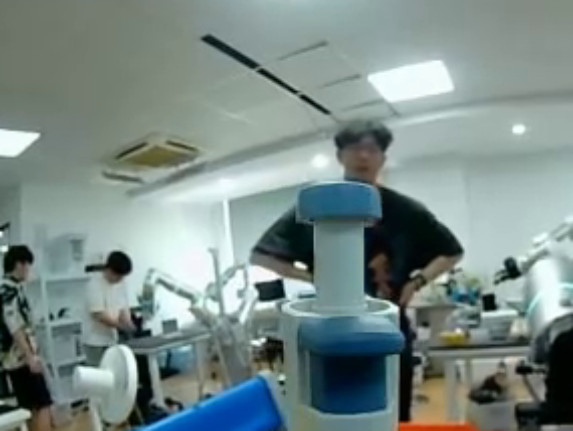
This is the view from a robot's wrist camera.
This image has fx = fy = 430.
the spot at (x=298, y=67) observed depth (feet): 9.9
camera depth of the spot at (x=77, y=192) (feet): 16.1
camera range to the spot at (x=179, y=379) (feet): 15.3
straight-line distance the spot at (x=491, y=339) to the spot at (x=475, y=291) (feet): 7.9
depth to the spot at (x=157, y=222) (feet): 19.3
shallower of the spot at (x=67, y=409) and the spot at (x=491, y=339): spot at (x=491, y=339)
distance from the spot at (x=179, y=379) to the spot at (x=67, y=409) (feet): 4.7
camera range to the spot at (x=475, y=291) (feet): 13.1
